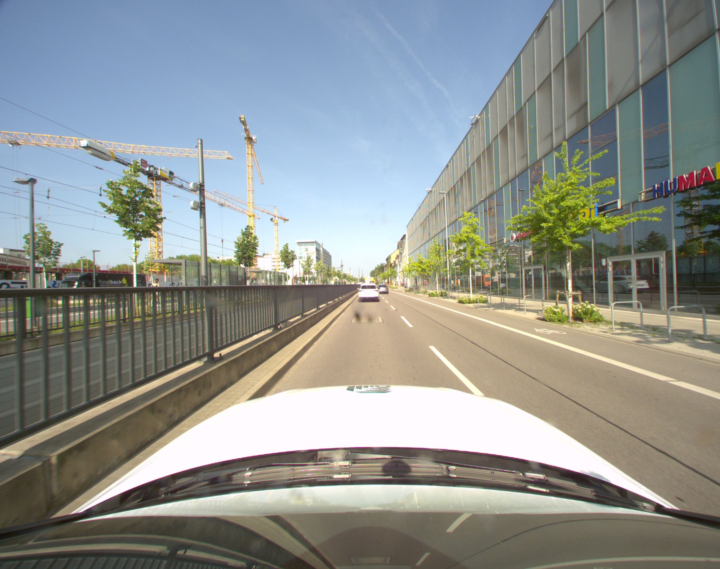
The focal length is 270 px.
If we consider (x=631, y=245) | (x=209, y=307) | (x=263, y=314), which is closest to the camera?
(x=209, y=307)

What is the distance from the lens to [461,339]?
7.24 metres

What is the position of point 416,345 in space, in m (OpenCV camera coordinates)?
(1.26, 1.51, 6.61)

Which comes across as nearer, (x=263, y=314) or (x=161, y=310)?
(x=161, y=310)

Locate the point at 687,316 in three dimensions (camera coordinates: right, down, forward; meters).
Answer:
(11.30, 1.14, 9.45)

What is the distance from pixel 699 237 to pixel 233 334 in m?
18.1

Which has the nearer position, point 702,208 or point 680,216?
point 702,208

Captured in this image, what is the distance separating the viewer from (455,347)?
20.8ft

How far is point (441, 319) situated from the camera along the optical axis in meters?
11.1

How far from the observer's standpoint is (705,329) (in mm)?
7381

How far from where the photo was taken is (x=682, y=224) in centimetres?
1188

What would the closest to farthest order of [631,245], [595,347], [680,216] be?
[595,347] < [631,245] < [680,216]

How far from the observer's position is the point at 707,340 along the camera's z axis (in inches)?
250

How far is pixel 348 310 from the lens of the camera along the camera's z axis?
612 inches

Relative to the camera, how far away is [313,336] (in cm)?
711

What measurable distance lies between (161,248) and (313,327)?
69234 mm

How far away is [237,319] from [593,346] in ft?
25.3

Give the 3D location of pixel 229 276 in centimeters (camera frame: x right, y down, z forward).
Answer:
(-1005, -47, 1990)

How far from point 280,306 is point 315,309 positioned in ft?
13.2

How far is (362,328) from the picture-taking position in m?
9.10

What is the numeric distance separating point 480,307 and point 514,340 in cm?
992

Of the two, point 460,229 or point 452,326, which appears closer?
point 452,326

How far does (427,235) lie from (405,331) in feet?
146
